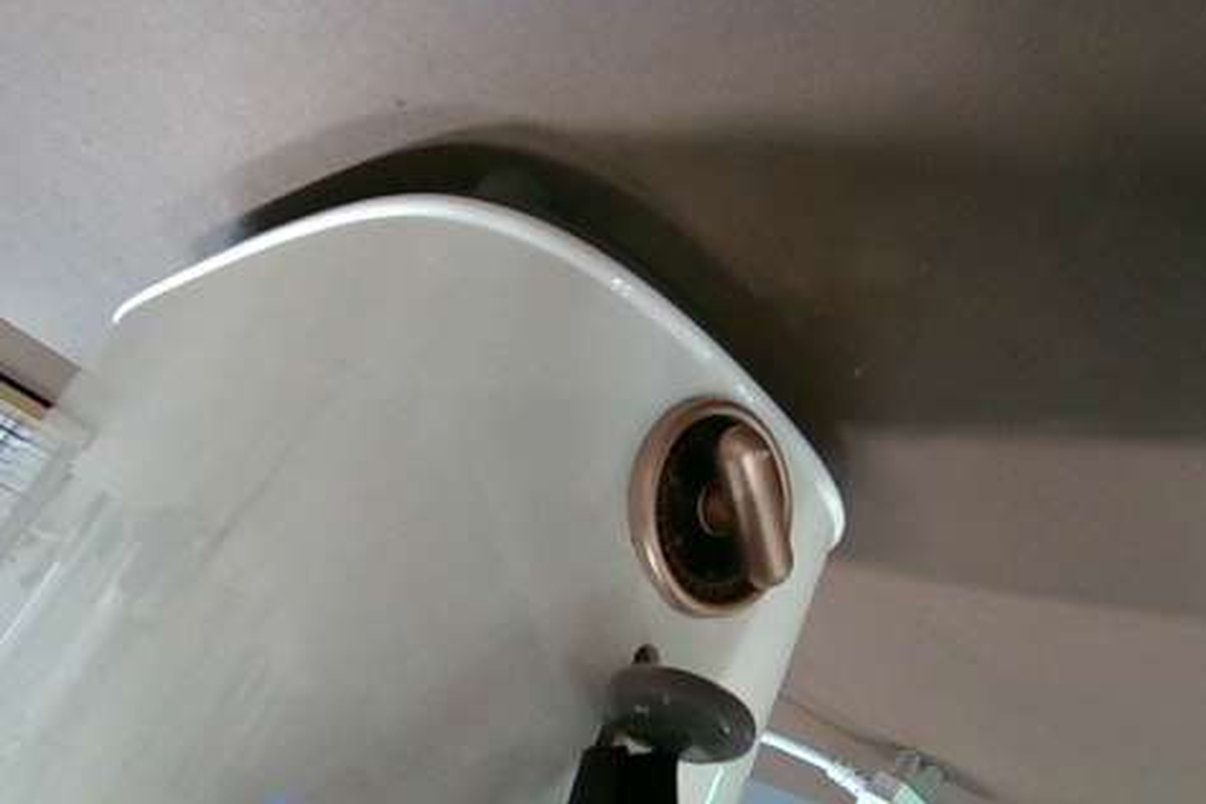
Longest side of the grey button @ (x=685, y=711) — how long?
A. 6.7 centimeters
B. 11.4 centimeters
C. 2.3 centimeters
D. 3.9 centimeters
C. 2.3 centimeters
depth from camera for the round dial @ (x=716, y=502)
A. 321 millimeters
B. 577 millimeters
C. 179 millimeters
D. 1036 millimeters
C. 179 millimeters
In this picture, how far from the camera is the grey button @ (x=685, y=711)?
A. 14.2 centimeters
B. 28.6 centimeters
A. 14.2 centimeters
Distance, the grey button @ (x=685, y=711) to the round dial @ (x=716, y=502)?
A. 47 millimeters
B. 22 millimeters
A. 47 millimeters
